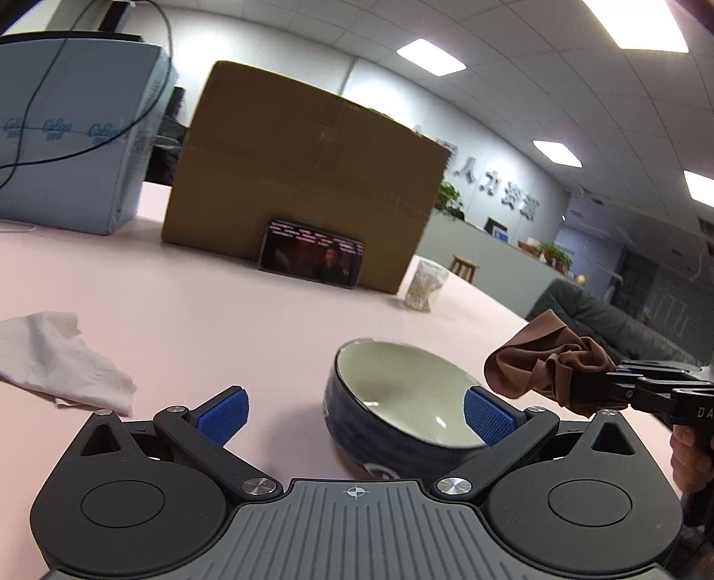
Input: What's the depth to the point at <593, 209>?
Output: Around 4.90 meters.
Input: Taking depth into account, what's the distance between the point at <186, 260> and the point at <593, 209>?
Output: Straight line: 6.73 meters.
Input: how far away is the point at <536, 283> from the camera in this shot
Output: 3.50 meters.
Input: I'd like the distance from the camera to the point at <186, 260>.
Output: About 0.39 meters from the camera.
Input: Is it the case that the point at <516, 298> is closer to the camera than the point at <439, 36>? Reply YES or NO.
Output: NO
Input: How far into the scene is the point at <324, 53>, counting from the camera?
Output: Roughly 3.28 meters from the viewpoint.
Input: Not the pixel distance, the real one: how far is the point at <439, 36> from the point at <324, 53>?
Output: Close to 1.67 meters.
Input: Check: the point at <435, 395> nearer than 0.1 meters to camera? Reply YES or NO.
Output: NO
